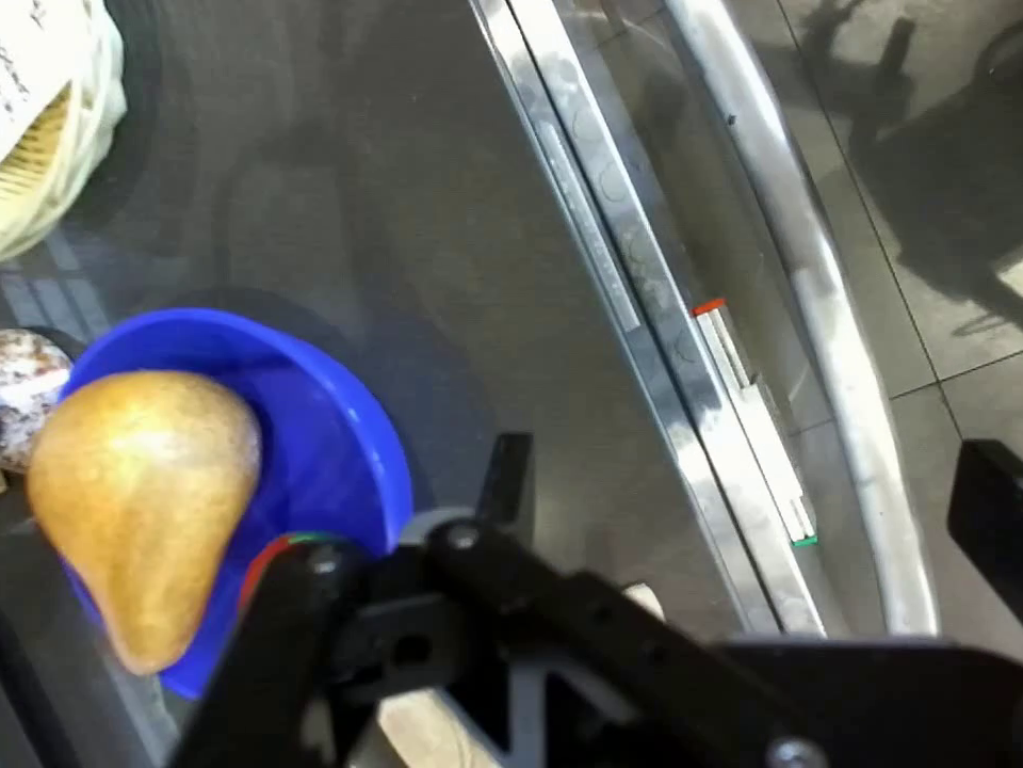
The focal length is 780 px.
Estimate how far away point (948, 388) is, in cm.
106.2
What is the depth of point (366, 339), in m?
0.283
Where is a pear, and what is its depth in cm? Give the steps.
Location: (141, 483)
Edges: (91, 595), (183, 373)
Size in the image = √((183 − 91)² + (595 − 373)²) = 240 px
Actual size ≈ 7.7 cm
Distance = focal length × actual size / size in the image = 780 × 7.7 / 240 = 25.0 cm
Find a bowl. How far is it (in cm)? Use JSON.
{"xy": [335, 470], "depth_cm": 29.3}
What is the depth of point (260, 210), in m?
0.286
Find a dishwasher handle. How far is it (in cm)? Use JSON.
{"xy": [718, 46], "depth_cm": 31.1}
